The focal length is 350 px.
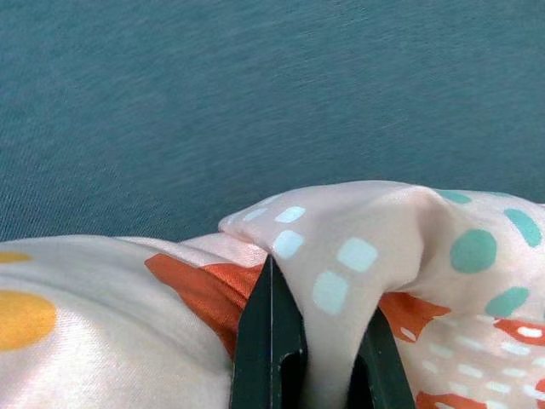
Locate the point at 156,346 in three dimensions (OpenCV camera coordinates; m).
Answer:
(-0.024, 0.031, 0.072)

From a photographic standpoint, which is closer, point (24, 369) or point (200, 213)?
point (24, 369)

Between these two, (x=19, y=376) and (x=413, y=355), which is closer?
(x=19, y=376)

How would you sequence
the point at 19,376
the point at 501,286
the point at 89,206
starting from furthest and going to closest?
the point at 89,206 → the point at 501,286 → the point at 19,376

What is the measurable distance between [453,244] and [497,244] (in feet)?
0.044

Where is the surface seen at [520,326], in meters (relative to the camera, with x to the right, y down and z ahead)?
(0.072, 0.037, 0.100)

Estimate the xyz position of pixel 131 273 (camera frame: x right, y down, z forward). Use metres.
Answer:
(-0.037, 0.019, 0.089)

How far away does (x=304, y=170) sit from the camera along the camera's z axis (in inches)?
6.72

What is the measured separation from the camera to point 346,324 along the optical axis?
62 millimetres

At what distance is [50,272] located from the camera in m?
0.075

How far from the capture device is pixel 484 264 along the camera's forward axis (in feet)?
0.268

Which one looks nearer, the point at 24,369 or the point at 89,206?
the point at 24,369

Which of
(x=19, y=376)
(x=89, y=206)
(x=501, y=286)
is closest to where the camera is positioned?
(x=19, y=376)

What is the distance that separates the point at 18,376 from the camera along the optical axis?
0.063 m

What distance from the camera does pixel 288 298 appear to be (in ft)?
0.236

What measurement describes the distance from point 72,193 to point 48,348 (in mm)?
106

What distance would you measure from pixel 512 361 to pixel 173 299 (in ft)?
0.335

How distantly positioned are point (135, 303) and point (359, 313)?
0.165ft

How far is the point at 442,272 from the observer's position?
0.080 meters

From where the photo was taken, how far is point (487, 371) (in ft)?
0.345

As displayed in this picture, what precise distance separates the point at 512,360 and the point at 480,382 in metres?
0.011

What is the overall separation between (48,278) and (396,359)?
73 mm

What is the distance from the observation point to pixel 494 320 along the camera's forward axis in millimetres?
101
